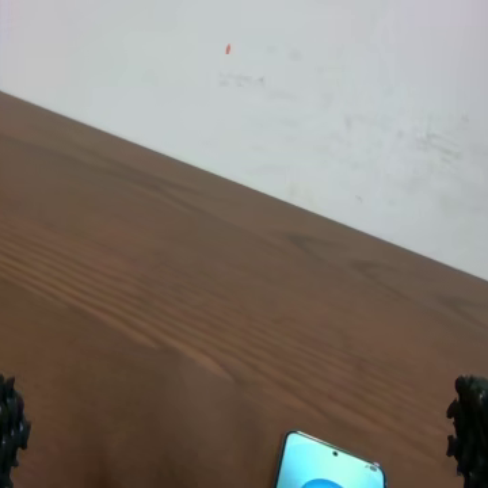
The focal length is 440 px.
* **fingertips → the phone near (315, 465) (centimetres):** 21
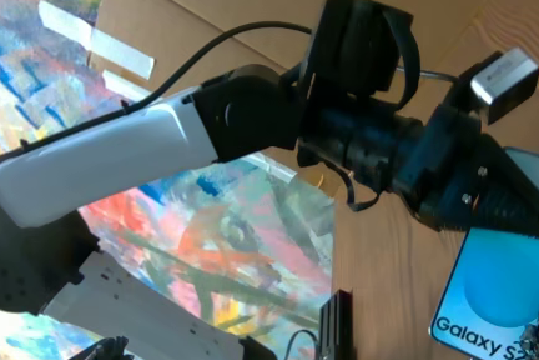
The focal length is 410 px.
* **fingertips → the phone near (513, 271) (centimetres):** 21
